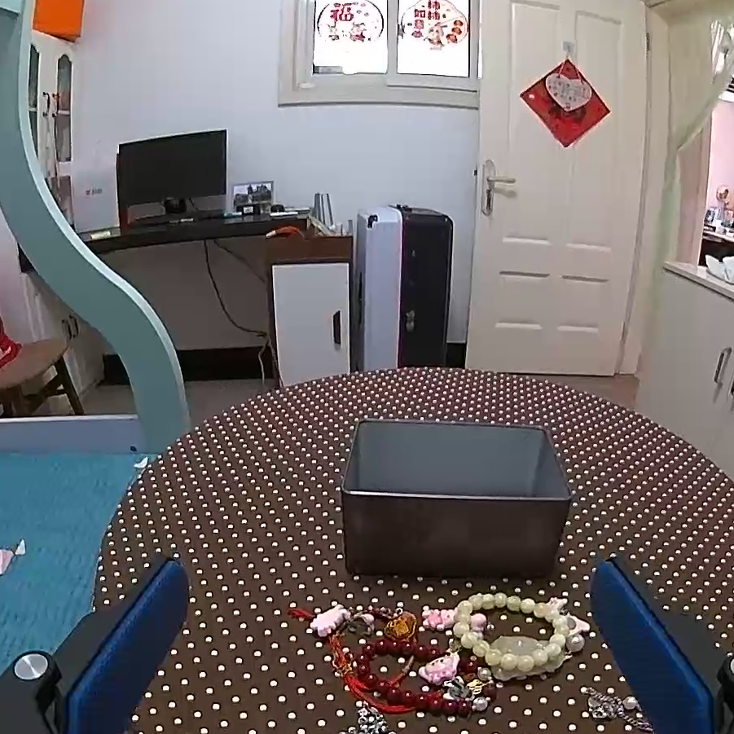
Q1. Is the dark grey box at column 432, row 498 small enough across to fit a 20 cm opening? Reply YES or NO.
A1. YES

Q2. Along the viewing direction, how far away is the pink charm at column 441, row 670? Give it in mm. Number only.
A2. 246

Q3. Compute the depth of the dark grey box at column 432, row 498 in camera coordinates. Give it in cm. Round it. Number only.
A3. 29

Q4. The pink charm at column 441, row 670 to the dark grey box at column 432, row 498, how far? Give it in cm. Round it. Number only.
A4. 10

